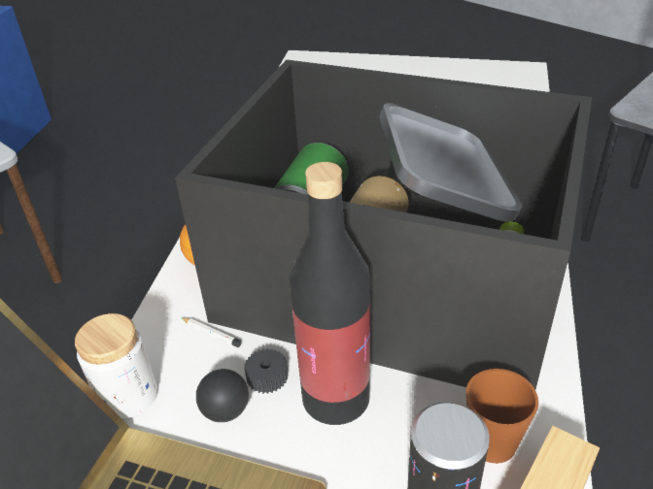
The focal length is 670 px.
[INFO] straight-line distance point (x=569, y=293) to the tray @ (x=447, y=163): 25.5 cm
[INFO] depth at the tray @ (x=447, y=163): 75.7 cm
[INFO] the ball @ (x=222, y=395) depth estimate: 69.5 cm
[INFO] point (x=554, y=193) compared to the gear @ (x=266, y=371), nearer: The gear @ (x=266, y=371)
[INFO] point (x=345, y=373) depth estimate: 66.7 cm
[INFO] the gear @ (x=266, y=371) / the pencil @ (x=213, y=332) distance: 10.4 cm
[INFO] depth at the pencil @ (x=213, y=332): 82.0 cm
